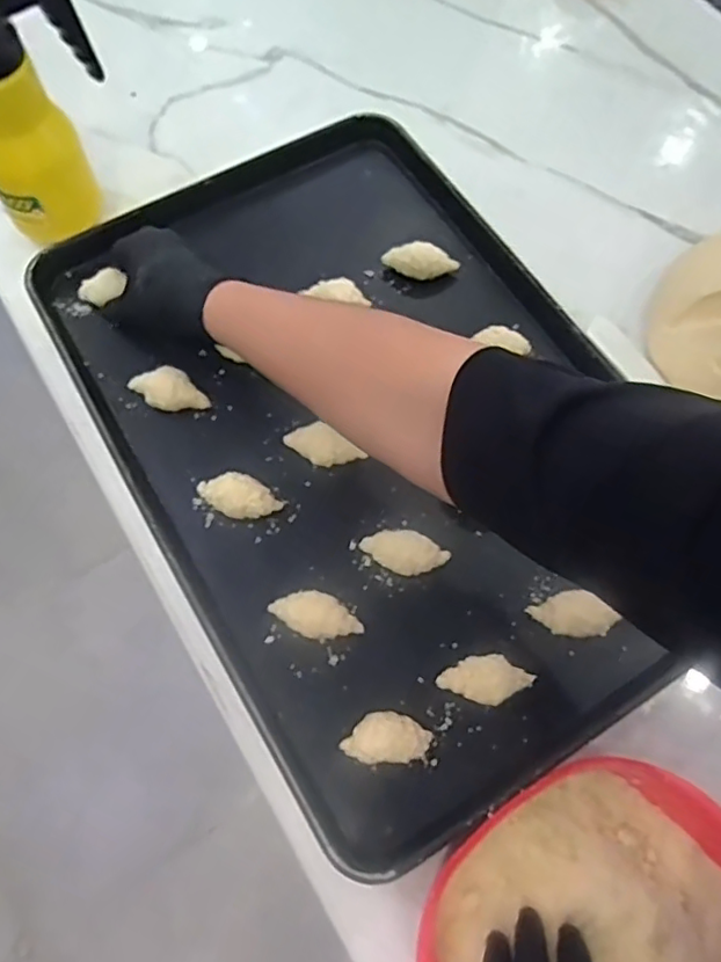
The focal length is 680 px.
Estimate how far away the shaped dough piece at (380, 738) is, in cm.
48.6
